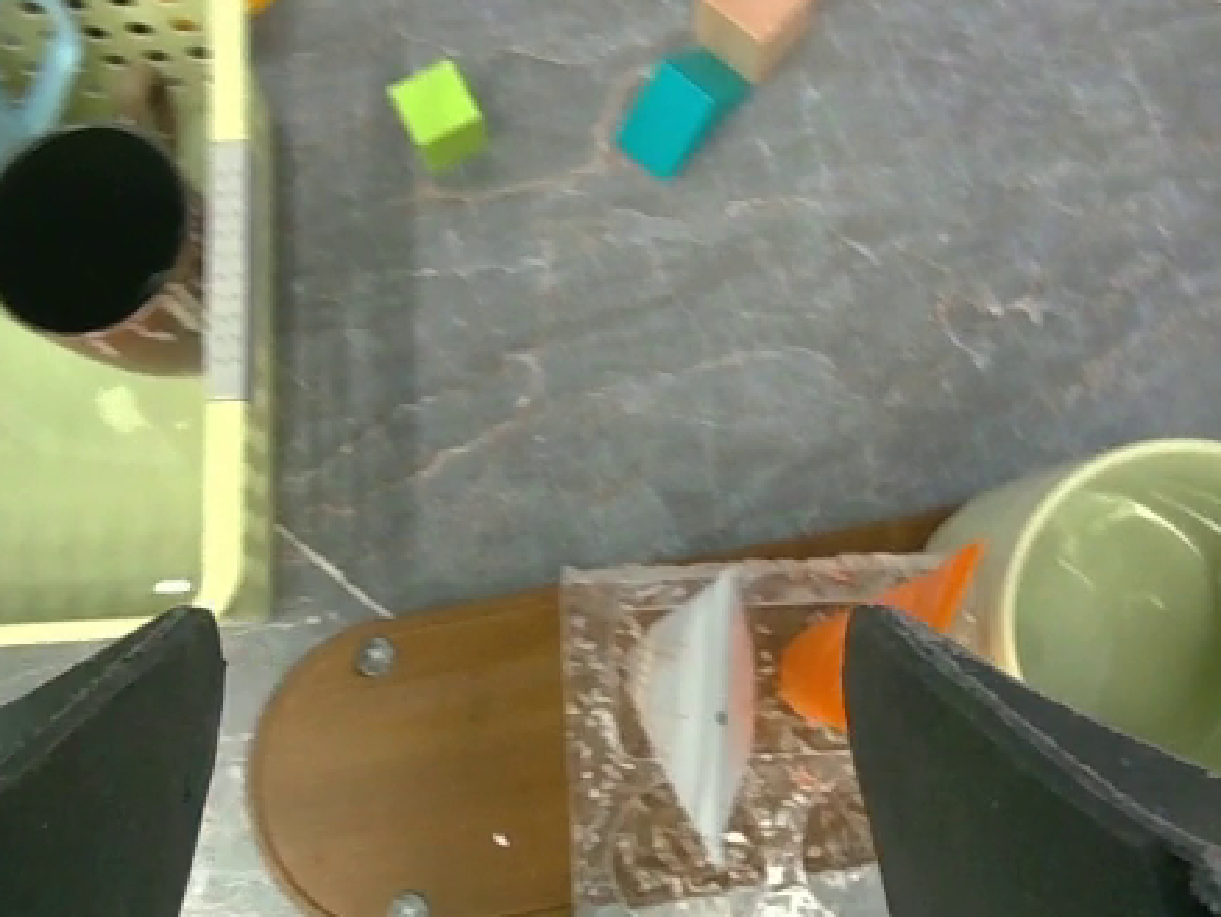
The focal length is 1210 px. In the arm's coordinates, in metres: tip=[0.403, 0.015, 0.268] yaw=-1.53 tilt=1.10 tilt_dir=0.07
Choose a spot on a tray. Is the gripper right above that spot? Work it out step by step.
Tray: pixel (427, 781)
Where the gripper would land: (577, 691)
Offset right in the image ≈ -0.049 m
Offset up in the image ≈ -0.023 m
Image right, in the arm's axes = (cos(yaw), sin(yaw)) = (cos(-1.53), sin(-1.53)) = (0.041, -0.999)
Image up, in the arm's axes = (-sin(yaw), cos(yaw)) = (0.999, 0.041)
Move = offset right · image right + offset up · image up = -0.049 · (0.041, -0.999) + (-0.023) · (0.999, 0.041) = (-0.025, 0.048) m
Goal = tip + move = (0.403, 0.015) + (-0.025, 0.048) = (0.378, 0.063) m
Distance to move = √((-0.025)² + 0.048²) = 0.054 m
Lined up (within 0.02 m)? 0.054 ≥ 0.02, so no
